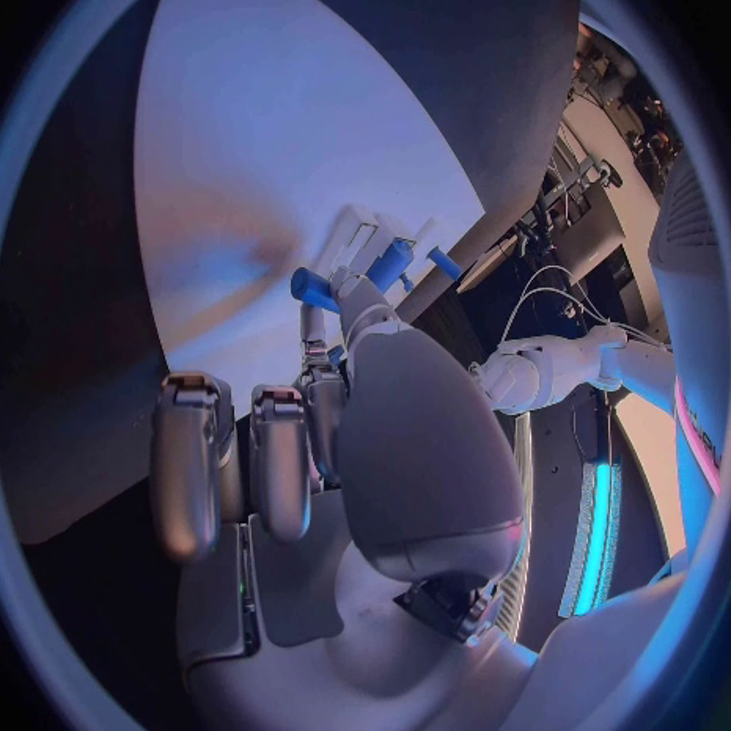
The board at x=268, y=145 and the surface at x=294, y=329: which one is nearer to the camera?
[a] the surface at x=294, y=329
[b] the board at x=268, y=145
[b] the board at x=268, y=145
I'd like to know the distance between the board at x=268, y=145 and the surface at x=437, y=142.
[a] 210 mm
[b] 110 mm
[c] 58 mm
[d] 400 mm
[b] 110 mm
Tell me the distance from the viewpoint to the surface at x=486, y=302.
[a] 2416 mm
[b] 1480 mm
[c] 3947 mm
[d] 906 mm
[a] 2416 mm
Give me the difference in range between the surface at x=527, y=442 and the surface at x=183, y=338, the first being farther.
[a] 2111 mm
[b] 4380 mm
[a] 2111 mm
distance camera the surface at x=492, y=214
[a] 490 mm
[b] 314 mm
[b] 314 mm
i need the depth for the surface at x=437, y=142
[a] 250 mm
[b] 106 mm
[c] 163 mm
[b] 106 mm
